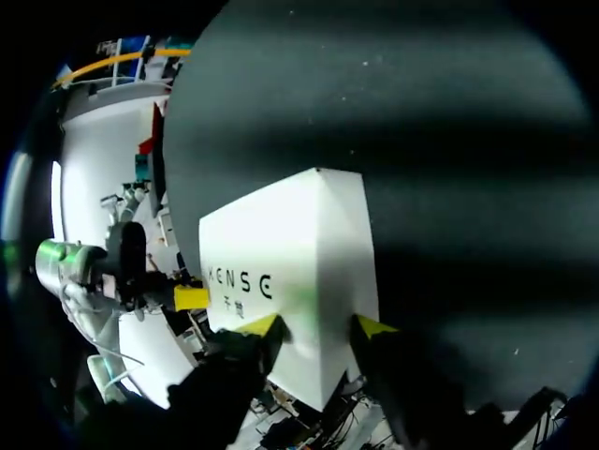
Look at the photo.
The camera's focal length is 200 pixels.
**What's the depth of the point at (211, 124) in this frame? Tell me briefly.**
Estimated at 0.226m.

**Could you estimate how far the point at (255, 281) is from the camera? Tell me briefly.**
It's roughly 0.120m from the lens.

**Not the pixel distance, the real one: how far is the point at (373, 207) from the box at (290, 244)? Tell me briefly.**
It's about 0.057m.

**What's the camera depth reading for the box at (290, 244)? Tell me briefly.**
Roughly 0.096m.

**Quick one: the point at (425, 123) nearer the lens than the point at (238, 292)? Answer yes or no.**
Yes.

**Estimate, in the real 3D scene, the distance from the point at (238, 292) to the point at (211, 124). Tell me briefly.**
About 0.245m apart.

